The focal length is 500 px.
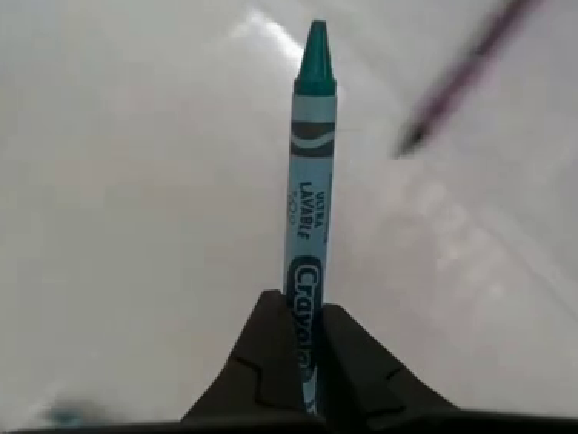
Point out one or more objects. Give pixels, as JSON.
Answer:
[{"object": "teal crayon", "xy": [309, 194]}]

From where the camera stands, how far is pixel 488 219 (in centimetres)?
20.0

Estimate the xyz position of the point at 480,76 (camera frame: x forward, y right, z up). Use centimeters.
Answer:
(19.6, 7.2, 5.3)

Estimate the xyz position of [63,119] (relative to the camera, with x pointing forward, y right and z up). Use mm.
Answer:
(196, -90, 39)

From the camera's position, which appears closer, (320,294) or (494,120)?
(320,294)

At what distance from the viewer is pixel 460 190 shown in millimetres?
199

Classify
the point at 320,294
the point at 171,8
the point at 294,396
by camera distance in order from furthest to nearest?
the point at 171,8
the point at 320,294
the point at 294,396

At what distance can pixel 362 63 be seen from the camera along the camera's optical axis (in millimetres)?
196

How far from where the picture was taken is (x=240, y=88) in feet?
0.642

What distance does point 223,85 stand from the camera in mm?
196

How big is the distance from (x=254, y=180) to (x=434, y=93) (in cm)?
7.6

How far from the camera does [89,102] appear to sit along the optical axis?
0.195 metres

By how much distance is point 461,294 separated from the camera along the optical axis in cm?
20.1

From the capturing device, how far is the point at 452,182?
0.199 metres

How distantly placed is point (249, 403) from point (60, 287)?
164 millimetres

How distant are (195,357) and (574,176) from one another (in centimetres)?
16.5

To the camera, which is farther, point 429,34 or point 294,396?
point 429,34

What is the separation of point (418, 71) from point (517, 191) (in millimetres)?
60
